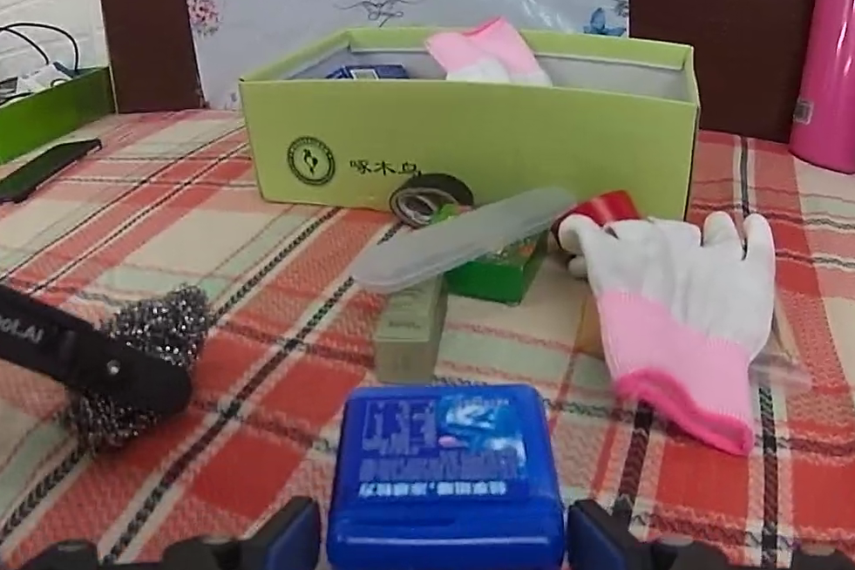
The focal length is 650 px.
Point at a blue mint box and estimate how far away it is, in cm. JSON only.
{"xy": [446, 520], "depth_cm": 12.4}
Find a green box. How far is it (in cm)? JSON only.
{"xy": [620, 111], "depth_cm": 31.2}
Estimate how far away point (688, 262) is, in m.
0.277
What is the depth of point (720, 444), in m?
0.218
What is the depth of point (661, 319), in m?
0.243
